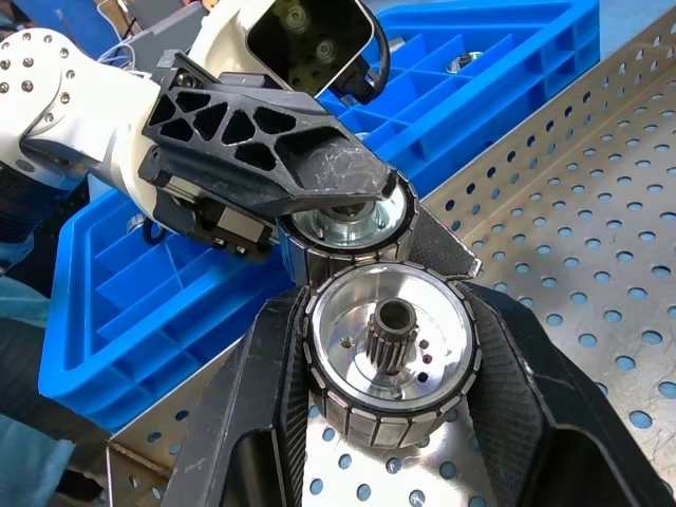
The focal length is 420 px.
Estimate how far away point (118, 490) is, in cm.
16.5
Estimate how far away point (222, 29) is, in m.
0.143
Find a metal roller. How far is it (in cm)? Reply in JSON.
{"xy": [387, 354], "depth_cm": 7.9}
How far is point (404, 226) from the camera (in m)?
0.102
